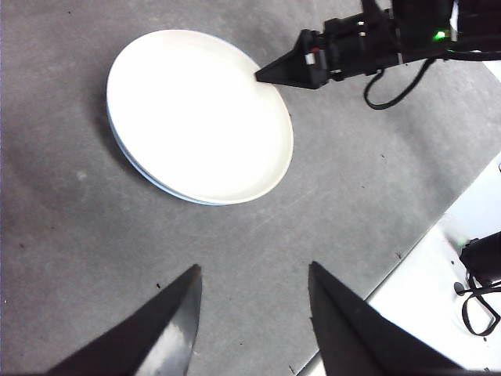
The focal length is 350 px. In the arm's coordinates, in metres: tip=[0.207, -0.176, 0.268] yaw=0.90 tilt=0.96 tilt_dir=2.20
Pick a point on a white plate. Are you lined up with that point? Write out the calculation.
White plate: at (204, 129)
Where the gripper would land if lowered straight down: (163, 359)
Error right in the image ≈ 0.011 m
Error up in the image ≈ 0.234 m
Image right, in the arm's axes = (cos(yaw), sin(yaw)) = (cos(0.90), sin(0.90)) = (0.622, 0.783)
Image up, in the arm's axes = (-sin(yaw), cos(yaw)) = (-0.783, 0.622)
Move = error right · image right + error up · image up = 0.011 · (0.622, 0.783) + 0.234 · (-0.783, 0.622) = (-0.176, 0.154) m
Goal = tip + move = (0.207, -0.176) + (-0.176, 0.154) = (0.031, -0.022) m
Length of the move = √((-0.176)² + 0.154²) = 0.234 m
Lined up (within 0.02 m)? 0.234 ≥ 0.02, so no
